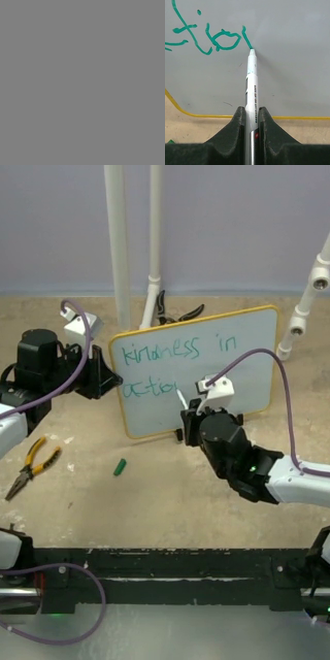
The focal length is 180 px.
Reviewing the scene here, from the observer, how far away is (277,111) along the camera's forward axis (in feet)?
0.773

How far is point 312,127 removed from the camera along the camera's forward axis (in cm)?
24.9

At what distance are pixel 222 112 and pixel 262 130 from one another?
0.155m

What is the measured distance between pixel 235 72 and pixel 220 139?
4.56 inches

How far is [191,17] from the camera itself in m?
0.156

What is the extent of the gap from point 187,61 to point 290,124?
0.161 meters

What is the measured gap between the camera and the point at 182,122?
0.970ft

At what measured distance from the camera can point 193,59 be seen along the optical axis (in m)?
0.191

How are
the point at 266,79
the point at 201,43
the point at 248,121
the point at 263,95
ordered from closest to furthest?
the point at 248,121 < the point at 201,43 < the point at 266,79 < the point at 263,95

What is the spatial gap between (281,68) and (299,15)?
56 mm

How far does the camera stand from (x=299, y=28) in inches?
5.82

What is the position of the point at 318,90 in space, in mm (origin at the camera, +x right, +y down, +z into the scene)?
(77, 9, 196)

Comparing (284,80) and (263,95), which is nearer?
(284,80)

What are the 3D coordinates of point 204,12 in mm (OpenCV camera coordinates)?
(-34, -56, 151)

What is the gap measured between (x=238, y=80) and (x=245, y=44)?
0.049 meters

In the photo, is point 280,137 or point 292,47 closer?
point 280,137

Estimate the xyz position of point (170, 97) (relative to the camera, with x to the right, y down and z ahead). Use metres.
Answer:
(-0.102, 0.020, 0.246)

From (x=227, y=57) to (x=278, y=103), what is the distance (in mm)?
87

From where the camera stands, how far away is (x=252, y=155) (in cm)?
10.0

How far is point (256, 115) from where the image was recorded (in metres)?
0.127

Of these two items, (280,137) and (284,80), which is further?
(284,80)

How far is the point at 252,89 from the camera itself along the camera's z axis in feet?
0.459

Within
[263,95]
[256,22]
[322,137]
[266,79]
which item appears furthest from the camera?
[322,137]
